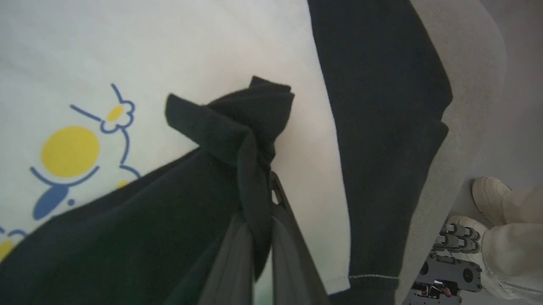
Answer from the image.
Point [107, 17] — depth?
Roughly 11.7 cm.
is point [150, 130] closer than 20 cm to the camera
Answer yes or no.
yes
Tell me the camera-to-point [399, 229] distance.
Estimated at 12.1 cm.
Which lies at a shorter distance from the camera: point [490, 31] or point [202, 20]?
Point [202, 20] is closer.
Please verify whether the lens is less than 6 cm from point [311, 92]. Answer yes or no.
no
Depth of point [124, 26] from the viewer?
I'd estimate 11.7 cm.
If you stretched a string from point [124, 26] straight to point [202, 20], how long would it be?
Roughly 4.4 cm in a straight line.
